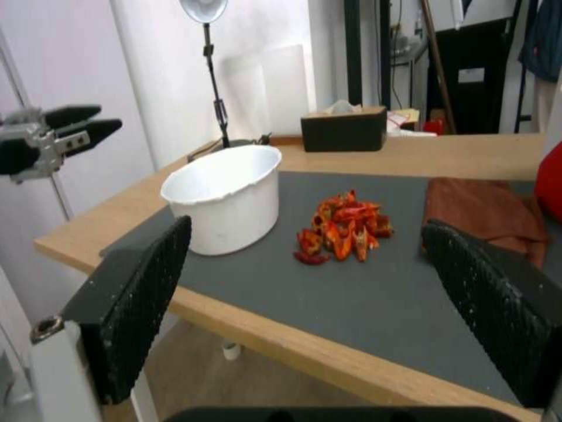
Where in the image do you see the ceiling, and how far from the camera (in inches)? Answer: I can't find the ceiling in this picture.
Point to the towel. Answer: (486, 211)
